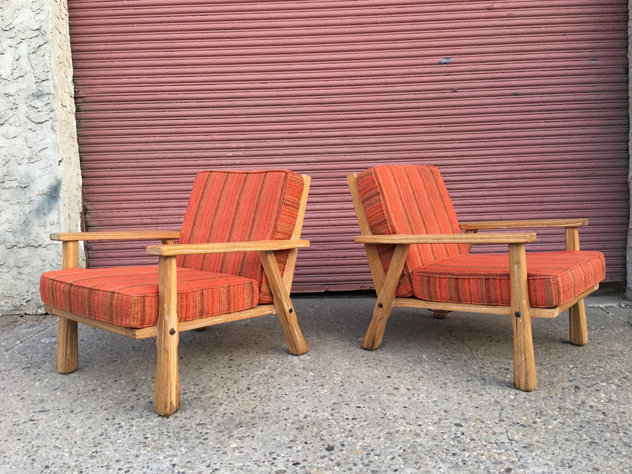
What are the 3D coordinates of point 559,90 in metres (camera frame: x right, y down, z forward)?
(1.95, -1.18, 3.90)

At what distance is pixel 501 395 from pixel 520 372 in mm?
135

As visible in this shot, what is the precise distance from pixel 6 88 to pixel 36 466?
3039mm

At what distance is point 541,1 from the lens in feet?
12.7

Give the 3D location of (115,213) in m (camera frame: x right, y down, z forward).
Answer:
(-1.67, -0.19, 4.05)

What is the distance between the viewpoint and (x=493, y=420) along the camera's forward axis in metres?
1.84

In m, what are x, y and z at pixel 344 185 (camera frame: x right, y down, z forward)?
(0.24, -0.43, 4.04)

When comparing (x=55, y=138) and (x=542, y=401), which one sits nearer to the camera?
(x=542, y=401)

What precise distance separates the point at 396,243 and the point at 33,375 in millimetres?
1949

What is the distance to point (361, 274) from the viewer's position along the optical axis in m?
4.08

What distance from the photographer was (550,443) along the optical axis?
5.46 feet

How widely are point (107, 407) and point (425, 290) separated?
60.4 inches

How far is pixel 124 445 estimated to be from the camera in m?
1.72

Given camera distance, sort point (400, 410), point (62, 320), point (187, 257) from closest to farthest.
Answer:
point (400, 410)
point (62, 320)
point (187, 257)

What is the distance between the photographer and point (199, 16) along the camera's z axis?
13.0 ft

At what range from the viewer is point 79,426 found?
1.88 metres

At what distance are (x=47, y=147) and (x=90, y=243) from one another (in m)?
0.84

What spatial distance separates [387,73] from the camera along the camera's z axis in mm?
3951

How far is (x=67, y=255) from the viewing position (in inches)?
102

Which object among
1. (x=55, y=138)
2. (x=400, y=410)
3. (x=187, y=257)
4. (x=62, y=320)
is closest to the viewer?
(x=400, y=410)

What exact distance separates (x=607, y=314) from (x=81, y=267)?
3.84 m

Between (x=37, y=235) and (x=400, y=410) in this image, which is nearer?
(x=400, y=410)

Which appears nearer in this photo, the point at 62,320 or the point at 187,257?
the point at 62,320
